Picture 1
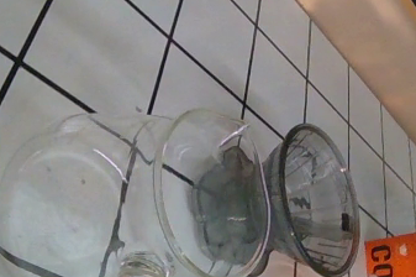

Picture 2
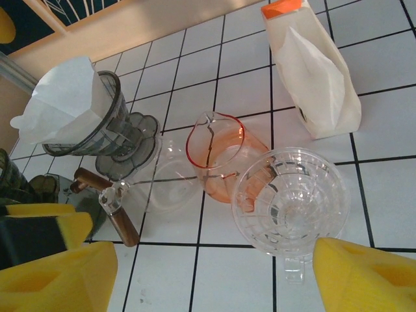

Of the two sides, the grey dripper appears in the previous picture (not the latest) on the right.
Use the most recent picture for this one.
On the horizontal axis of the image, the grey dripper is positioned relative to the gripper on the left.
